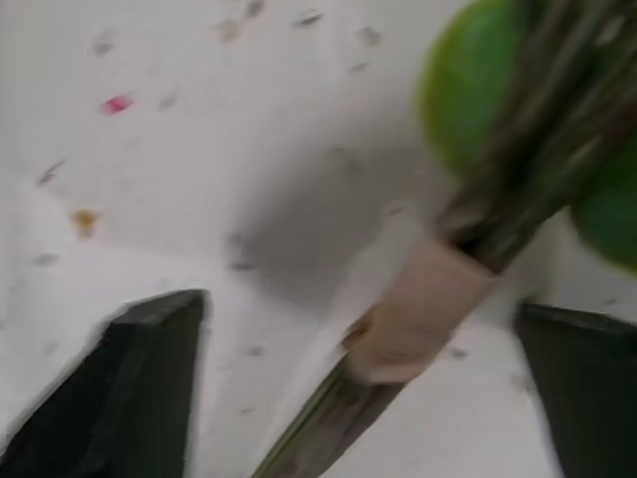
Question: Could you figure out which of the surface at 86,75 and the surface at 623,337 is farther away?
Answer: surface at 86,75

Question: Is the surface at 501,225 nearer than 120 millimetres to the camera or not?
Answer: yes

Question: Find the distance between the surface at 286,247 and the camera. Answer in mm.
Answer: 119

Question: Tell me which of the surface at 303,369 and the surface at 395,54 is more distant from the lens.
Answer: surface at 303,369

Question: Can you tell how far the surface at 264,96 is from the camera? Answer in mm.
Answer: 111

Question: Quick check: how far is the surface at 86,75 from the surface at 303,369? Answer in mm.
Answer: 68

